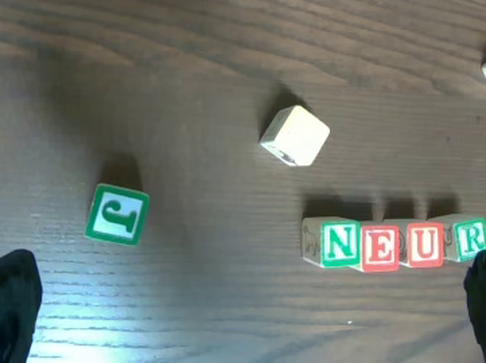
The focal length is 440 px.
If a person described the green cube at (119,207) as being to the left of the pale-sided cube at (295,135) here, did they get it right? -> yes
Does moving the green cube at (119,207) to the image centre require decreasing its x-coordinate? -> no
